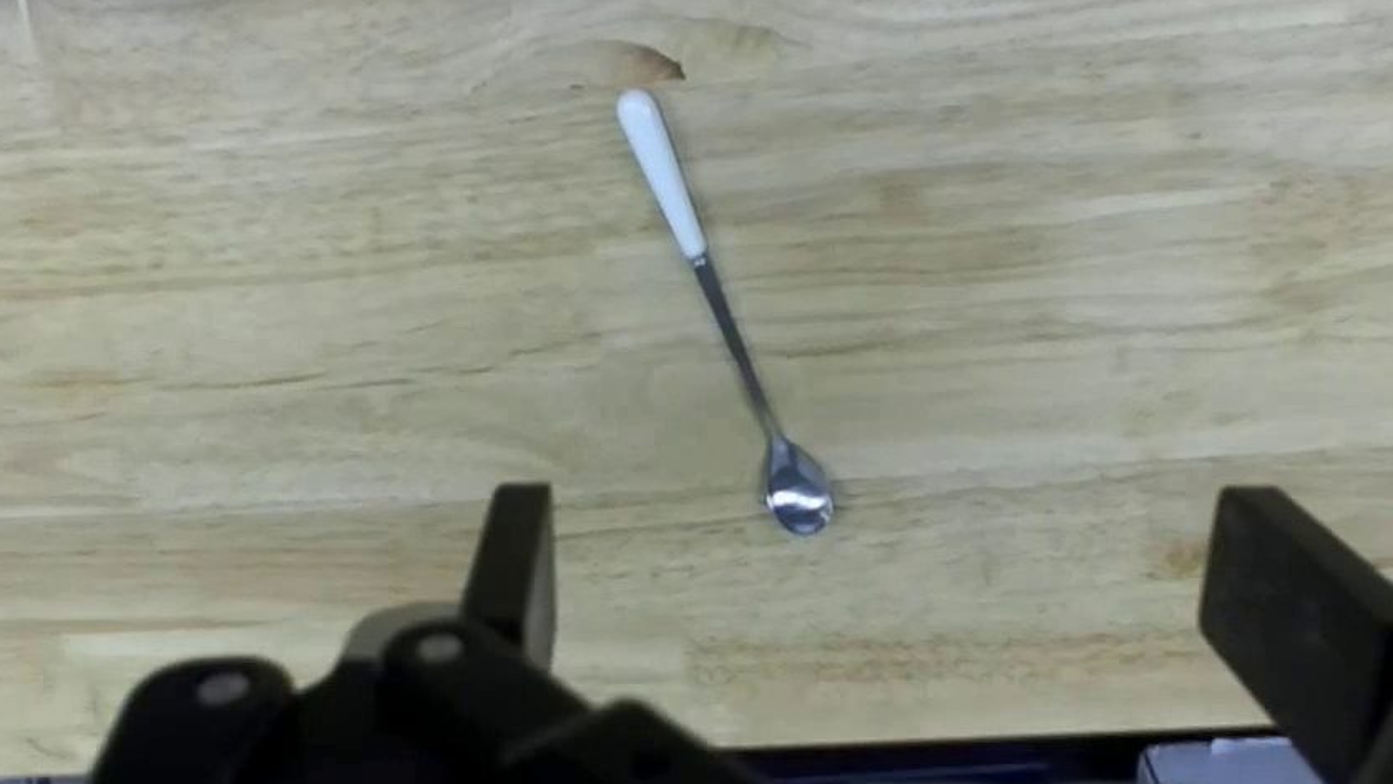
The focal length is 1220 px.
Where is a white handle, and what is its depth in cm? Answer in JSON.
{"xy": [643, 127], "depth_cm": 41.1}
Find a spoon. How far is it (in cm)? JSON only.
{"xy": [797, 489], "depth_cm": 45.1}
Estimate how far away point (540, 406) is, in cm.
45.9
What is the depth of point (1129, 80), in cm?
40.4
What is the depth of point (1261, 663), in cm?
14.6
